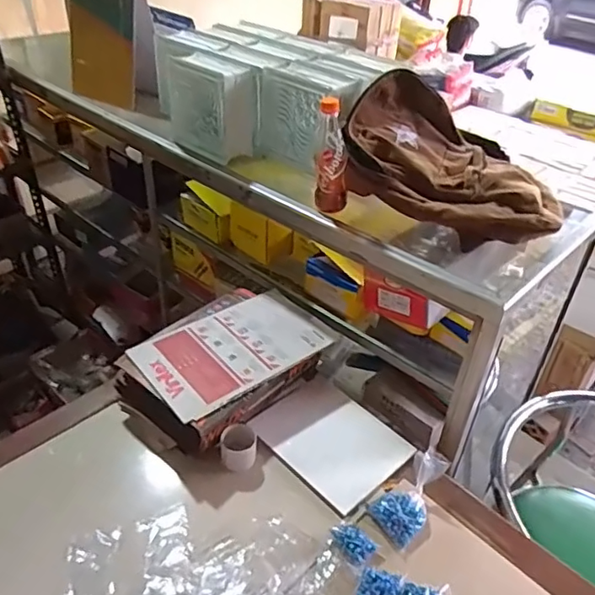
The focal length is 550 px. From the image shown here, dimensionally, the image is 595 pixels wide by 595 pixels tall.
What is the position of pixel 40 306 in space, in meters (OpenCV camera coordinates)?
(-1.014, 0.035, 2.168)

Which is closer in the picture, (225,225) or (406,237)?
(406,237)

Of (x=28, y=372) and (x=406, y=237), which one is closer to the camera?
(x=406, y=237)

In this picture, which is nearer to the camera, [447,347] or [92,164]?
[447,347]

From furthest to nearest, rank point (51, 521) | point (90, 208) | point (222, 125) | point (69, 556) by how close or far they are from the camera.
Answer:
point (90, 208), point (222, 125), point (51, 521), point (69, 556)

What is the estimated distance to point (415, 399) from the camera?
118.6 centimetres

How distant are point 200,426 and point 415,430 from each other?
1.688 feet

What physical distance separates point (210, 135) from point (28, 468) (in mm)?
727

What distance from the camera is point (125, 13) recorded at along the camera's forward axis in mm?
1328

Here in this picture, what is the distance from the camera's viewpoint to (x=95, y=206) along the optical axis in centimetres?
233.1

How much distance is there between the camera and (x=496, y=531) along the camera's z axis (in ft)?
2.903

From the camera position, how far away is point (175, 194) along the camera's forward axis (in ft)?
4.882

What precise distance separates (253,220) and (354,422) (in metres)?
0.543

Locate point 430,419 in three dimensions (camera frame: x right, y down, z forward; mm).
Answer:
(281, 258, 1165)

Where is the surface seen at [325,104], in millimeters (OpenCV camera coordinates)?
(47, -319, 913)

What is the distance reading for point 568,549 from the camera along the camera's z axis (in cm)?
118.2

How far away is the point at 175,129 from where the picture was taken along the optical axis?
1.244m

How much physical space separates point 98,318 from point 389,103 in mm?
1462

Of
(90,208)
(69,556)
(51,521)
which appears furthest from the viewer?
(90,208)

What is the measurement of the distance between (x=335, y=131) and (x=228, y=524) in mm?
671

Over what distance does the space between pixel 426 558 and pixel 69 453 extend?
0.631 metres

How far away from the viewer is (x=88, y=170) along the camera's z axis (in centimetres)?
169.0

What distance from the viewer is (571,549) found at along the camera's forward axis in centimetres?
118.1
